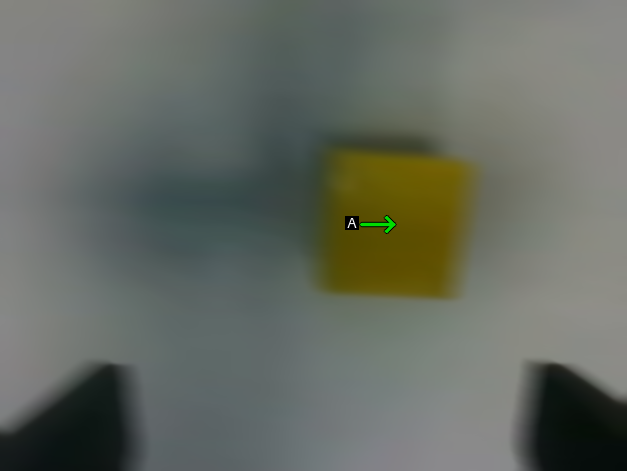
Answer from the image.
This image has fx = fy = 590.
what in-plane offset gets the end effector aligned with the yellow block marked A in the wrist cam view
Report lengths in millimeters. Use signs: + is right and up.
(18, 13)

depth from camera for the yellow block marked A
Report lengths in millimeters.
171

